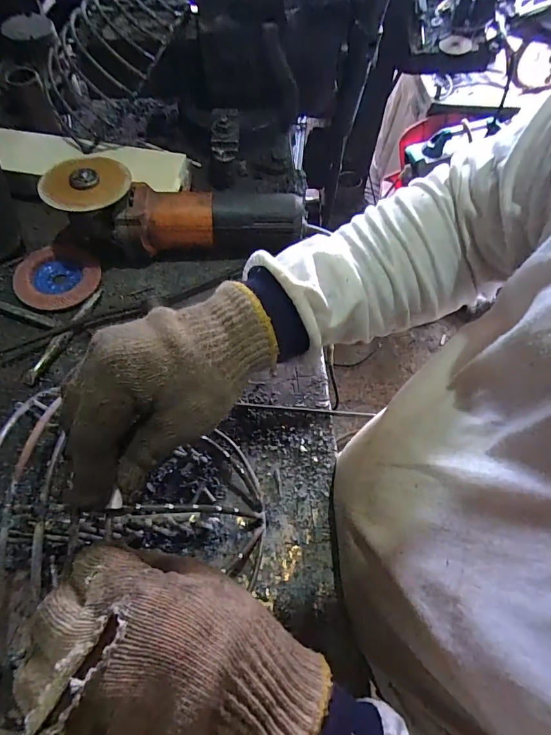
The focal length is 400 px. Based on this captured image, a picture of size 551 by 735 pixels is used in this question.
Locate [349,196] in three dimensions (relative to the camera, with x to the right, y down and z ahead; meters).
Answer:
(0.255, -0.588, 1.380)

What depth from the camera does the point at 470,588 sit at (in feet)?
0.648

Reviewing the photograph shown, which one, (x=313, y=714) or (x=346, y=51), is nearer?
(x=313, y=714)

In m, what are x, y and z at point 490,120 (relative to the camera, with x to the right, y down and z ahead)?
(0.657, -0.756, 1.227)

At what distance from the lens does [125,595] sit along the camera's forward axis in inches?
7.04

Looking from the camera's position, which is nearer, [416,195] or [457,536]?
[457,536]

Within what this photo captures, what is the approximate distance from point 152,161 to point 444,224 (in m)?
0.390

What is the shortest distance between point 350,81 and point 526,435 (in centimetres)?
56.3

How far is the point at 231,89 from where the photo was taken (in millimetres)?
522

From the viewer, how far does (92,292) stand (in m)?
0.464

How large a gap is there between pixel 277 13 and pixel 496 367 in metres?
0.458

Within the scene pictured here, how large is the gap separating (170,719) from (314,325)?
0.209 m

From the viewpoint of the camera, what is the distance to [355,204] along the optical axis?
139.8 centimetres

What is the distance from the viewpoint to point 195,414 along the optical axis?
0.235 meters

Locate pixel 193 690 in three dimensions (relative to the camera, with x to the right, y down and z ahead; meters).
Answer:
(-0.035, 0.136, 0.168)

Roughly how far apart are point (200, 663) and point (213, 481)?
199 mm

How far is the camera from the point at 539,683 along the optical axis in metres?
0.153

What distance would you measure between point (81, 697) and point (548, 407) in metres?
0.233

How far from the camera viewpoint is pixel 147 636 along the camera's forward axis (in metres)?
0.172

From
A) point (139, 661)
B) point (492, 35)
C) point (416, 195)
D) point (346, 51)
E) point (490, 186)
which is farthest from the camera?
point (492, 35)

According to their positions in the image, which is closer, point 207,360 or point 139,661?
point 139,661

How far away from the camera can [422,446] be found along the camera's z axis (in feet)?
0.869

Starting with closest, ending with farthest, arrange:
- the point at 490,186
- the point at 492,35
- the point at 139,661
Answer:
the point at 139,661 < the point at 490,186 < the point at 492,35
